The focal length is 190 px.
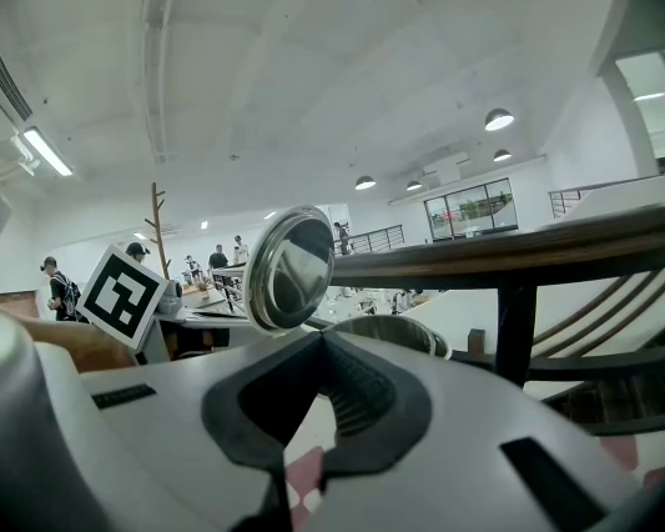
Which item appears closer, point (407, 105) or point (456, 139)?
point (407, 105)

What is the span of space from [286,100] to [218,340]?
355.5cm

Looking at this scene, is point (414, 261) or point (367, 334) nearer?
point (367, 334)

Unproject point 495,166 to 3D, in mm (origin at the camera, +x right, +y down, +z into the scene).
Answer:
(4703, -2657, 3928)

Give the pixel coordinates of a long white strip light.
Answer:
(46, 151)

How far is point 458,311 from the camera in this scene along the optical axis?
1.671 meters

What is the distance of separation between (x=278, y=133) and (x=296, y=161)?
985 mm

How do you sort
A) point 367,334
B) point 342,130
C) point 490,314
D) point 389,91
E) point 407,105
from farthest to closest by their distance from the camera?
point 342,130
point 407,105
point 389,91
point 490,314
point 367,334

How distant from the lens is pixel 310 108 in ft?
8.576

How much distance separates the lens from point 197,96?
1.702m

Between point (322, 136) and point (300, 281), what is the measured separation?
4.306 meters

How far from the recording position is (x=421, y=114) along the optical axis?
2.913 meters

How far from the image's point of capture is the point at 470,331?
5.045 ft

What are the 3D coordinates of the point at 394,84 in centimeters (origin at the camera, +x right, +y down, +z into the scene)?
(107.7, -295.9, 220.2)

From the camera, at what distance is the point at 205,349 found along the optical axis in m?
0.161

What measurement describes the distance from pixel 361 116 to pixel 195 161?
11.433 feet

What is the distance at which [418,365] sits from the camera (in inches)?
2.74

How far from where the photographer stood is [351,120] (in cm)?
308.6
